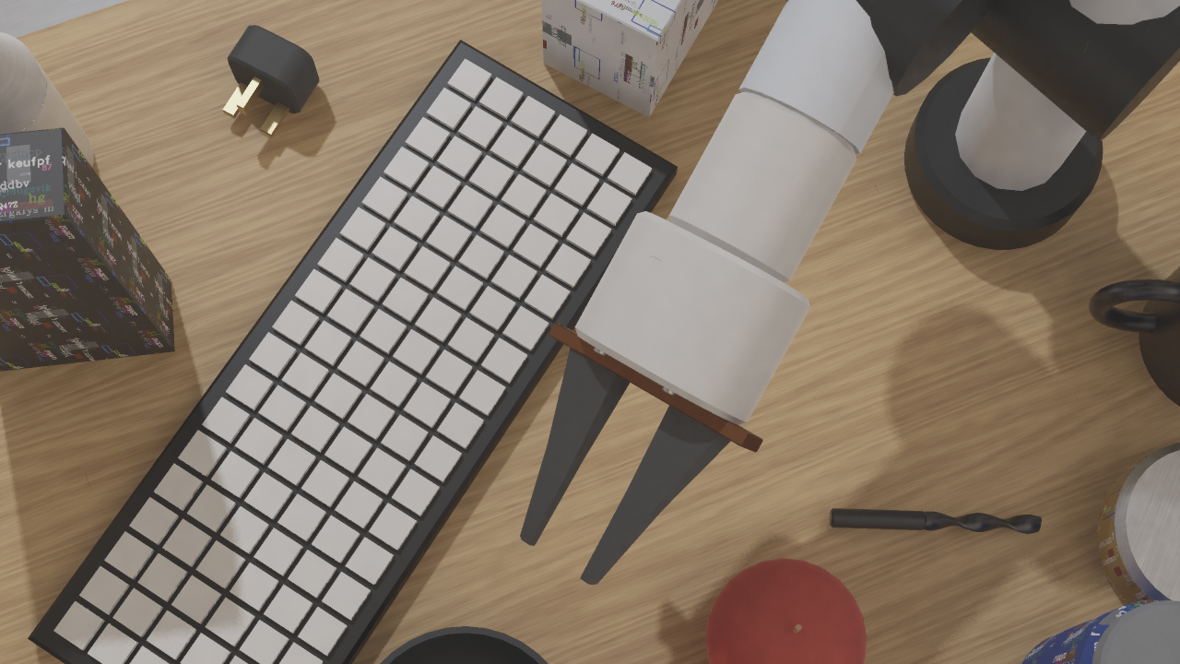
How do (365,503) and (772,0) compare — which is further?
(772,0)

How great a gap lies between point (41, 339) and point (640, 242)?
302 mm

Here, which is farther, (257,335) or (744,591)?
(257,335)

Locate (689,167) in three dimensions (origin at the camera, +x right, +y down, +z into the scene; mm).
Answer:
(50, -83, 851)

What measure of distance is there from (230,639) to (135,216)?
221 millimetres

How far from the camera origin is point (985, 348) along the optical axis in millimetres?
826

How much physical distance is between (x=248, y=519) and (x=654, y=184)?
254mm

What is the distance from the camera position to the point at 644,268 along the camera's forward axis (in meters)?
0.647

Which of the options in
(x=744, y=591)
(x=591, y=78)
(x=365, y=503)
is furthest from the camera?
(x=591, y=78)

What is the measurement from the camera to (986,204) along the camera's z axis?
2.658 feet

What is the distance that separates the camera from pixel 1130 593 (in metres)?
0.775

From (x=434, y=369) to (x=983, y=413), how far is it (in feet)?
0.874

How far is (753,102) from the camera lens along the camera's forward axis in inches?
25.43

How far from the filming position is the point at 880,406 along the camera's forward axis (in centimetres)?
81.6

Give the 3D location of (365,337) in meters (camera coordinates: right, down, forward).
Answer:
(-0.108, 0.002, 0.805)

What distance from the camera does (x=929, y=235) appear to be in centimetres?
84.2

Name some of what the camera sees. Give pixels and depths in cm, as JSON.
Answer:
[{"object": "keyboard", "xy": [366, 386], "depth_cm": 80.1}, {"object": "plug", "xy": [270, 76], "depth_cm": 82.1}]

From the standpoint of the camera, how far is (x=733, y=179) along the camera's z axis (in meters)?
0.641
